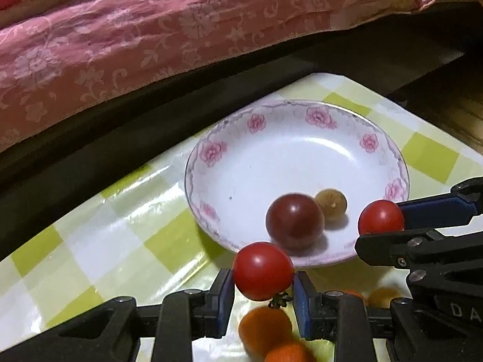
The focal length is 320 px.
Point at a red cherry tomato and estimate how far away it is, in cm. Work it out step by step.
Position in the image: (261, 269)
Opposite edges: (247, 245), (276, 293)
Size in the image = √((276 - 247)² + (293 - 245)²) = 56 px
Physical size ≈ 2.6 cm
Depth = focal length · physical size / size in the image = 320 · 2.6 / 56 = 14.9 cm
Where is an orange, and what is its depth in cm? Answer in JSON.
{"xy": [264, 327], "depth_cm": 17.9}
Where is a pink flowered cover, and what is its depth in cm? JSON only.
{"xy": [102, 11], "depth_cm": 22.7}
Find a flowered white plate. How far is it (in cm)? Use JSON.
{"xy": [266, 152], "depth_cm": 30.2}
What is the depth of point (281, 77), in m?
0.369
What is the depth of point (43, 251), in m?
0.237
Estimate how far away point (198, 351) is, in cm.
19.3
